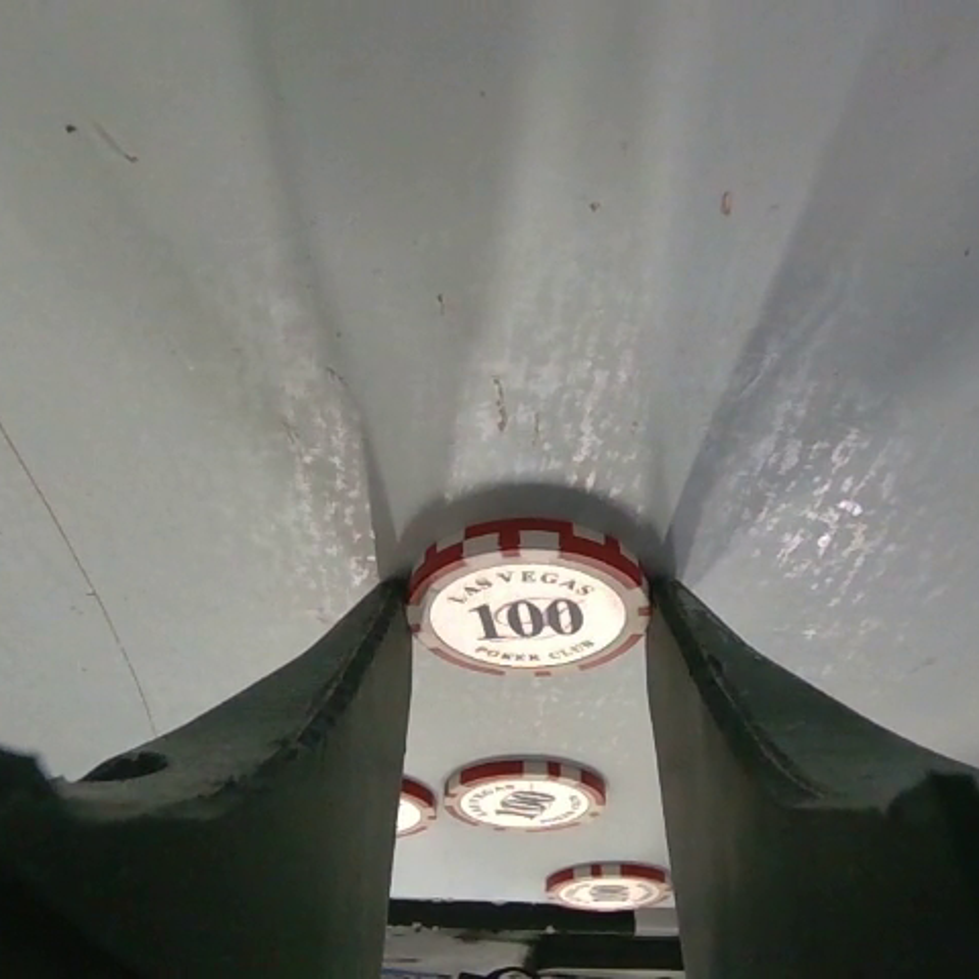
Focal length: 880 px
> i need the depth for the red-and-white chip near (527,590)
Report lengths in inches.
5.3 inches
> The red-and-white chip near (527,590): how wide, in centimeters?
3.7 centimeters
